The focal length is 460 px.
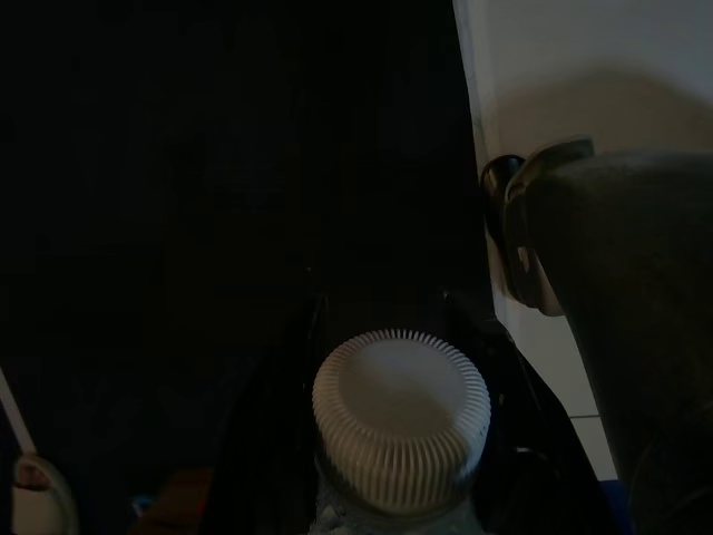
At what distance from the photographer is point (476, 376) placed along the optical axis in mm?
73

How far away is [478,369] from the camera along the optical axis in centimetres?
8.1

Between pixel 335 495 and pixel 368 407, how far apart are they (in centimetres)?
1.4

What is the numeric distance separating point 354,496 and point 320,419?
0.039ft

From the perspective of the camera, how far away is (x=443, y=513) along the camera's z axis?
66 mm

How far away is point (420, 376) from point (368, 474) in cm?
1.7

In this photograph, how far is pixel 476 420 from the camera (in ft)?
0.221

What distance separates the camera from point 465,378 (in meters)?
0.073

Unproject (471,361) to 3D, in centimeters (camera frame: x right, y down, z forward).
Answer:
(2.1, 1.8, 8.3)

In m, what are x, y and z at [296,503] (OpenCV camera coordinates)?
(-0.009, 0.035, 0.067)

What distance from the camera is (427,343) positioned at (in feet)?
0.258

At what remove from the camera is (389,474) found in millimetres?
63

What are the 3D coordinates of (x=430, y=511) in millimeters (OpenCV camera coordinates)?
(10, 35, 65)

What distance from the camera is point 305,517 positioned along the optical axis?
69 mm

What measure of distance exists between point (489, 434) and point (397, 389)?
16mm

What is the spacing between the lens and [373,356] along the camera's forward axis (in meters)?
0.076
